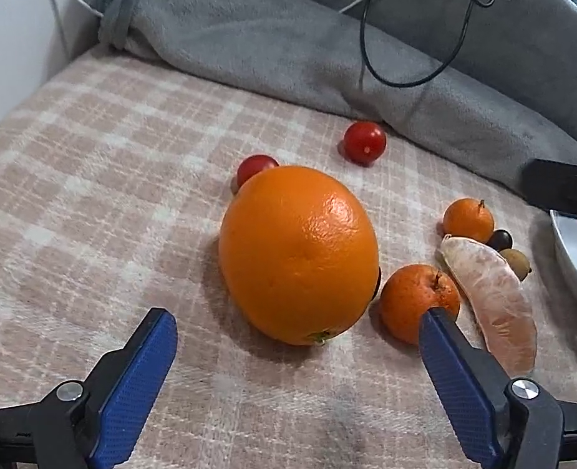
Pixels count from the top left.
Looking at the point at <82, 244> and the point at <334, 91>, the one further back is the point at <334, 91>.
The point at <100, 65> lies at roughly 24.7cm from the camera.
As far as I can tell, the point at <96, 89> is 22.7cm from the camera.
